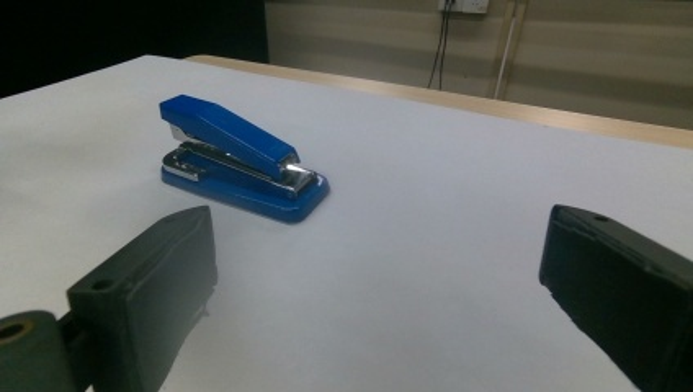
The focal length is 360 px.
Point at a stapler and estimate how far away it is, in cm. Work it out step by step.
Position in the image: (232, 164)
Opposite edges: (225, 203), (252, 124)
Apparent size = sqrt((252 - 225)^2 + (203 - 124)^2) = 83 px
Real size ≈ 5.9 cm
Depth = focal length * real size / apparent size = 360 * 5.9 / 83 = 25.6 cm
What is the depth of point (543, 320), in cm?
17.3
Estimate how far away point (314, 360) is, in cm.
16.0
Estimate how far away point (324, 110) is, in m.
0.383
